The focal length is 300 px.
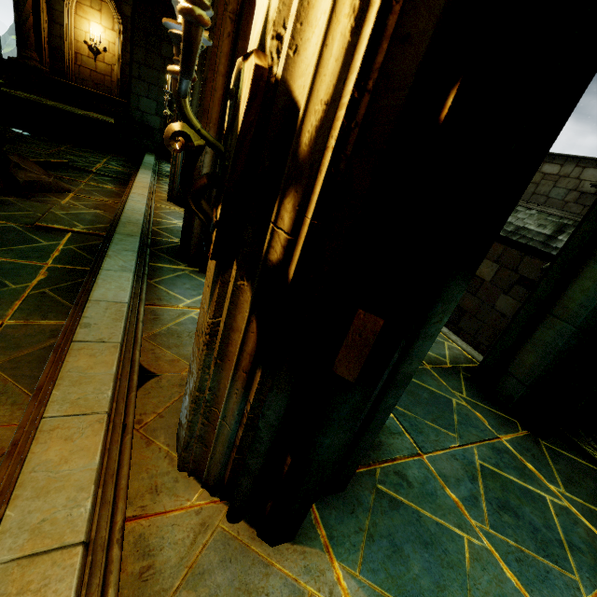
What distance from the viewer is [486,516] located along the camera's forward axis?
6.40 feet

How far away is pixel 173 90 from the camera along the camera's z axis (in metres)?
0.84

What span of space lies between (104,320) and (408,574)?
8.22ft

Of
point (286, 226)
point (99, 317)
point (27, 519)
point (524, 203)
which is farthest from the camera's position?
point (524, 203)

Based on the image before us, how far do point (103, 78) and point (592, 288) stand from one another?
758 inches

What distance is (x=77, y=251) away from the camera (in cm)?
388

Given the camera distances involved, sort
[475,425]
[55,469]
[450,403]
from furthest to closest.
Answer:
[450,403], [475,425], [55,469]

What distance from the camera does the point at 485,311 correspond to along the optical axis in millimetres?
12305

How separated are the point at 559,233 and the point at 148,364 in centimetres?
1394

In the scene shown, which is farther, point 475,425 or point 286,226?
point 475,425

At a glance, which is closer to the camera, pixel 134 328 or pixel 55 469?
pixel 55 469

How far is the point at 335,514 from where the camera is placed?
1.67m

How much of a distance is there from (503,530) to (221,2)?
4.84 meters

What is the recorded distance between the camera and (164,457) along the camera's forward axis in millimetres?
1666

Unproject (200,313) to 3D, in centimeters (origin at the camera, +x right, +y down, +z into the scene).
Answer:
(-46, 7, 140)

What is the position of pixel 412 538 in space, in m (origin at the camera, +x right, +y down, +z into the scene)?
(0.64, 1.35, 1.68)

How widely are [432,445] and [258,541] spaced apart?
1.55m

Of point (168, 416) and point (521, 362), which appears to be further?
point (521, 362)

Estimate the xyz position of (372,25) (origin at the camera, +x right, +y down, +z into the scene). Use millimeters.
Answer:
(180, -664, 726)

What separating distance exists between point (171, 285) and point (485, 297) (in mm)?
12867

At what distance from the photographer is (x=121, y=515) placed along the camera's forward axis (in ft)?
4.43

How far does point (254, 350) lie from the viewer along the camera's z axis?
45.6 inches

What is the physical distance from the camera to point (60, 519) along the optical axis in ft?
3.91
